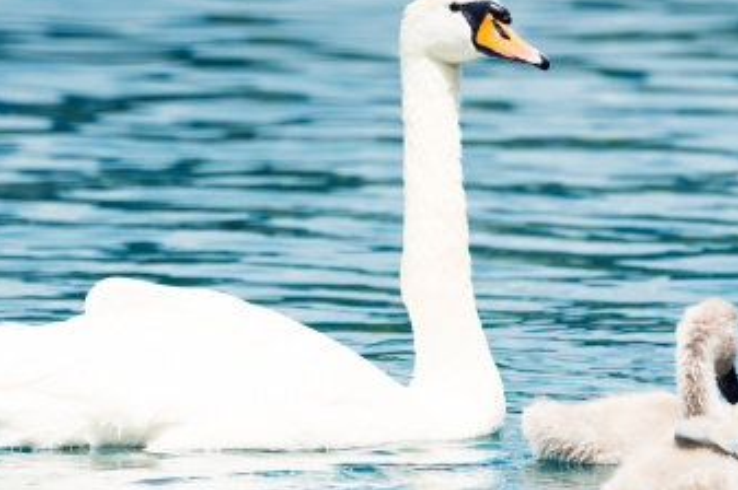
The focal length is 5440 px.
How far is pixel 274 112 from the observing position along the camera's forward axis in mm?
38379

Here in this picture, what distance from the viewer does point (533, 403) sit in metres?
21.6

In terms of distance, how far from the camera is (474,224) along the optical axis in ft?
103

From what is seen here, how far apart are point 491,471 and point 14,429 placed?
1.83m

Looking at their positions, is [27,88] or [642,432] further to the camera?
[27,88]

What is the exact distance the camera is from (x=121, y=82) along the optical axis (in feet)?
132

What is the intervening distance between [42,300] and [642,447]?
7.04m

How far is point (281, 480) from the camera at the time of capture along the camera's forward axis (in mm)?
20080

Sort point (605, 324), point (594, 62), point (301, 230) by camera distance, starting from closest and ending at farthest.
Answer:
point (605, 324) < point (301, 230) < point (594, 62)

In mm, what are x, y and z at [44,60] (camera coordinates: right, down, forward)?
(-2504, -1430, 42086)

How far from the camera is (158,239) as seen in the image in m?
30.0

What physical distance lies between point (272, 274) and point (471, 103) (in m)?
12.4

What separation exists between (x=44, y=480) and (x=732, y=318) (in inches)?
111

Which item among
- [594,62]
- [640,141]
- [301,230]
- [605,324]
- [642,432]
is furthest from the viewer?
[594,62]

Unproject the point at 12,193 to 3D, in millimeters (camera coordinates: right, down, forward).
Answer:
(-2125, -307, 32436)

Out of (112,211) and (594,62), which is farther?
(594,62)

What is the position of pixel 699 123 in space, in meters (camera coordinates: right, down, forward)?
(2.29, -0.84, 37.65)

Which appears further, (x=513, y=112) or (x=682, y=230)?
(x=513, y=112)

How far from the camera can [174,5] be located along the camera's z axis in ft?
158

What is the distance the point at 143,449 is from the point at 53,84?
1911 cm

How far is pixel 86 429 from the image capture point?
20.8m

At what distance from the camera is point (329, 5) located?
48.6 metres

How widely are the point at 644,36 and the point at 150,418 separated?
24.9m
